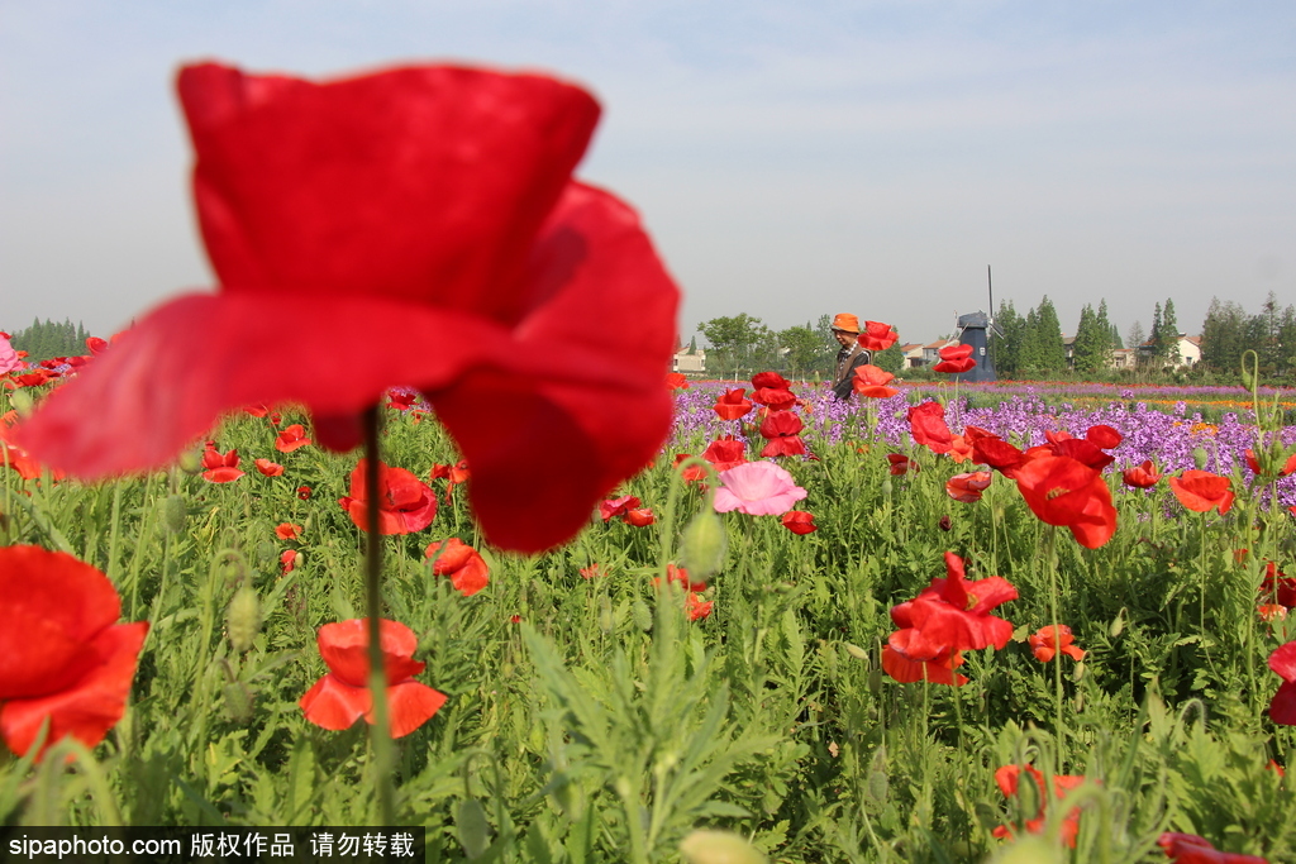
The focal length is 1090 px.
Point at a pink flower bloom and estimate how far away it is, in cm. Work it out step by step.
Position in the image: (757, 490)
Endpoints: (715, 490), (805, 491)
Size in pixels = √((805 − 715)² + (491 − 490)²) = 90 px
True size ≈ 7.5 cm
Distance = focal length × true size / size in pixels = 1090 × 7.5 / 90 = 90.8 cm
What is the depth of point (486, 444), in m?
0.28
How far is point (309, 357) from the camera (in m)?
0.25
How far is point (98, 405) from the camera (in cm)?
25.7
